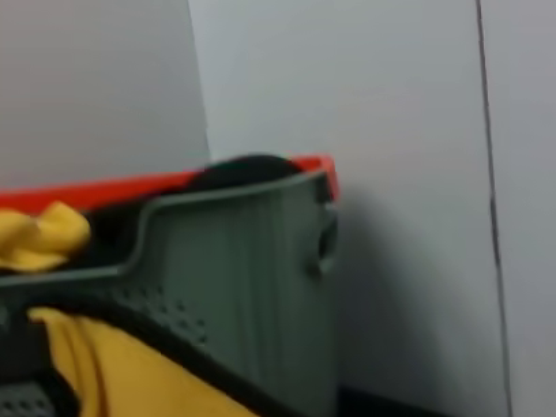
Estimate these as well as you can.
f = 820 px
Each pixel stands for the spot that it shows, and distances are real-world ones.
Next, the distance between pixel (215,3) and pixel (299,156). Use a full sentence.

The actual distance between pixel (215,3) and pixel (299,156) is close to 19.2 centimetres.

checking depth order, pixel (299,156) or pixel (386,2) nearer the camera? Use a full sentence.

Comparing pixel (299,156) with pixel (386,2), the nearer to the camera is pixel (386,2).

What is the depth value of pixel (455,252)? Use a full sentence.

The photo places pixel (455,252) at a depth of 58.1 centimetres.

